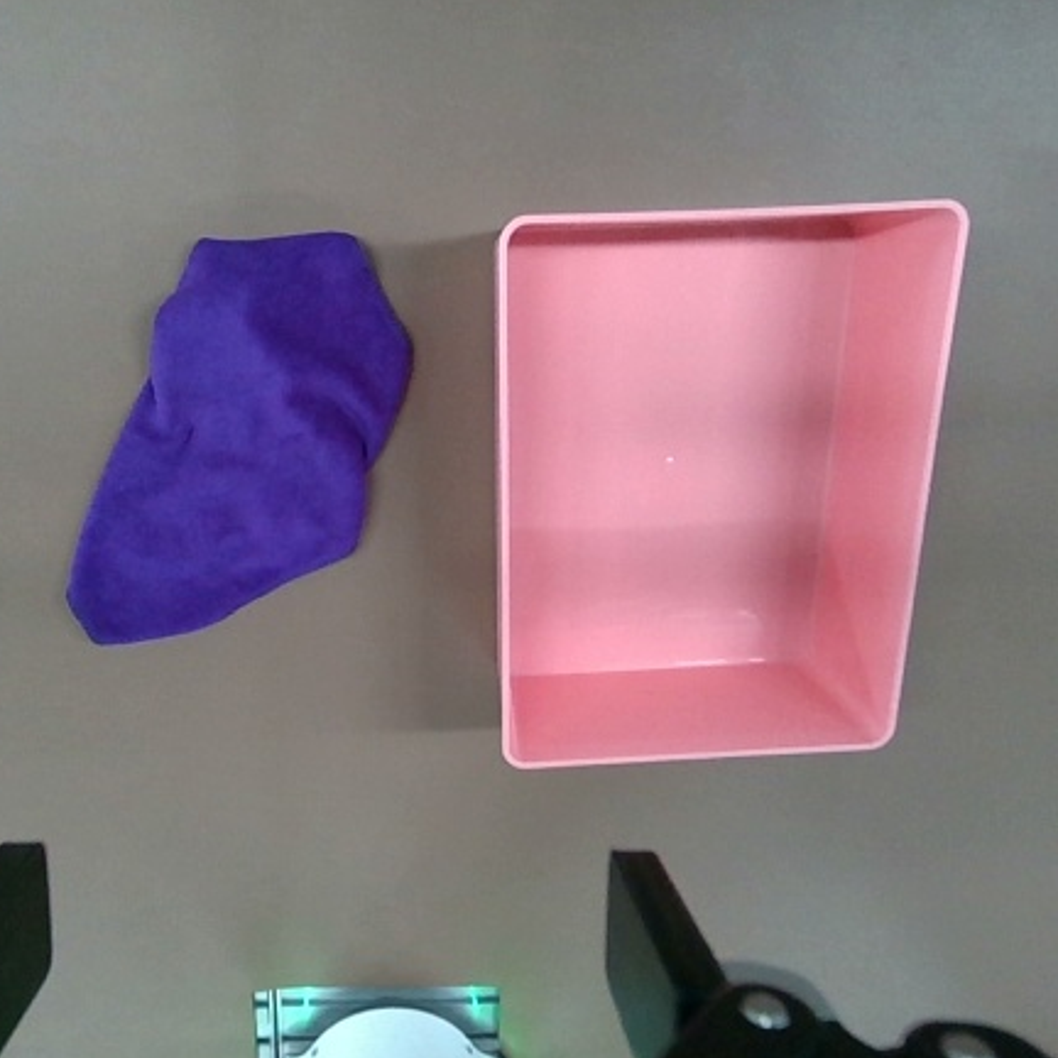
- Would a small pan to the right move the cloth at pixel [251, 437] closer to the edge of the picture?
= yes
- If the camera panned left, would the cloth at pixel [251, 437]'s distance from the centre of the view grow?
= no
